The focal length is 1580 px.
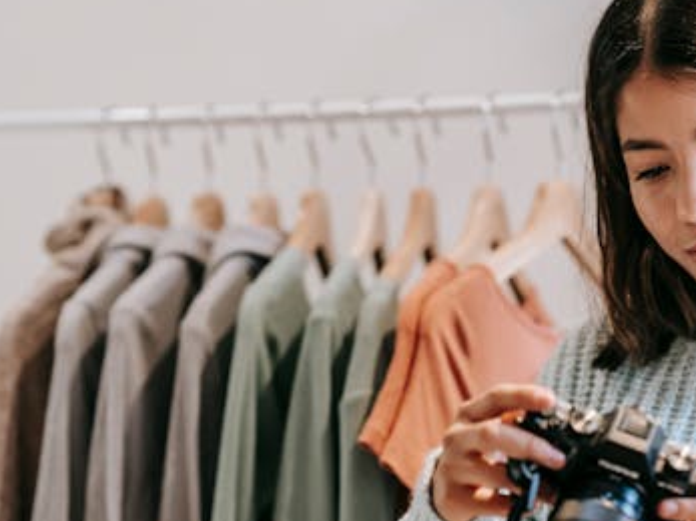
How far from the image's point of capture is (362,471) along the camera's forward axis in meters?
1.28

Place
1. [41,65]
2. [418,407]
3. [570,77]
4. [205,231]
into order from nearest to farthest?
[418,407] < [205,231] < [570,77] < [41,65]

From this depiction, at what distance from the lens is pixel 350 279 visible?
4.55 ft

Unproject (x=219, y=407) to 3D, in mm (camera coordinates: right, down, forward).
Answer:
(-112, 129, 1387)

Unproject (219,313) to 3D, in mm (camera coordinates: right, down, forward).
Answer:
(-111, 46, 1386)

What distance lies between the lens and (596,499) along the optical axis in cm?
81

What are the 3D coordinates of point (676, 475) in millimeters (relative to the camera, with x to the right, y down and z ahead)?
(177, 116, 842)

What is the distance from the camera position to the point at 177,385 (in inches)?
53.5

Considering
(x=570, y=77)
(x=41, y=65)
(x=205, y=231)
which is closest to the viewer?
(x=205, y=231)

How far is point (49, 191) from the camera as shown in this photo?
2140 millimetres

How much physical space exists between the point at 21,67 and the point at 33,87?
0.10 ft

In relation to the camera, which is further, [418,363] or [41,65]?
[41,65]

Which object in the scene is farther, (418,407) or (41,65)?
(41,65)

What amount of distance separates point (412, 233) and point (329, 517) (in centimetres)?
31

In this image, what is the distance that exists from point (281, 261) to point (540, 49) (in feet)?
1.78

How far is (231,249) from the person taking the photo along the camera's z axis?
145cm

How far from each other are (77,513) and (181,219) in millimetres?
749

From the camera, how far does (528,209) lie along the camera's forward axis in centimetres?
183

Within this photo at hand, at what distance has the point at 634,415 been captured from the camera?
0.84 metres

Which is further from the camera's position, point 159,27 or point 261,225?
point 159,27

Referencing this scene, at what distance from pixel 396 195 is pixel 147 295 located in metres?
0.59

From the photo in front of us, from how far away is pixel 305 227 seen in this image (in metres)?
1.50

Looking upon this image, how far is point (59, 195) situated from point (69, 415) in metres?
0.81
